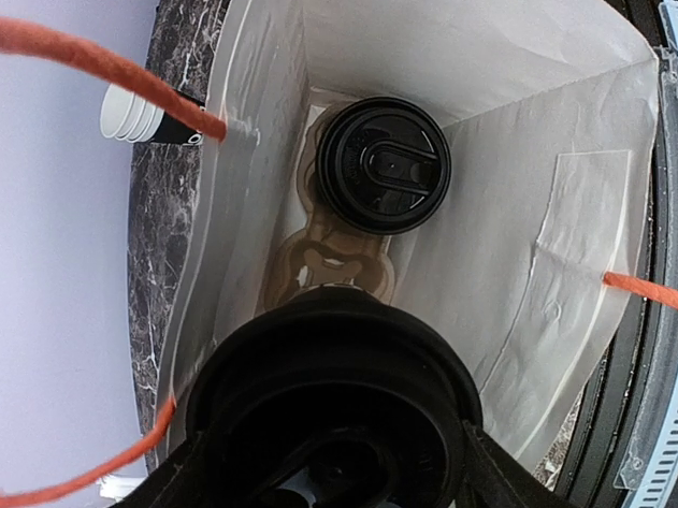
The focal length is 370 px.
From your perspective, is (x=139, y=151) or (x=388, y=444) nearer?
(x=388, y=444)

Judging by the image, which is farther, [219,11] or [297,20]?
[219,11]

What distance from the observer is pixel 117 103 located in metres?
0.37

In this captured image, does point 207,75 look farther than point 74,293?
No

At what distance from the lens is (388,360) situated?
83 mm

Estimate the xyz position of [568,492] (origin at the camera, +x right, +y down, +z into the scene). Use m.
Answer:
(0.226, 0.231, 0.258)

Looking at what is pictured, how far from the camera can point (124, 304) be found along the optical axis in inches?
24.77

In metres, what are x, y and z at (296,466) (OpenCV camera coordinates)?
(-0.010, 0.051, 0.078)

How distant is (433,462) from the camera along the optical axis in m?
0.08

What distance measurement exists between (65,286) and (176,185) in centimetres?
28.4

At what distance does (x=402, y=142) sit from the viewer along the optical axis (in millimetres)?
182

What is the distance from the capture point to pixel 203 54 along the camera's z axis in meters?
0.49

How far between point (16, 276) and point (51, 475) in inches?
15.35

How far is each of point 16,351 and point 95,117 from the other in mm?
439

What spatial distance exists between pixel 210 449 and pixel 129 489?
0.34m

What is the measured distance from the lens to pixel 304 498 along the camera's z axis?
80mm

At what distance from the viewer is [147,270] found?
0.56 metres

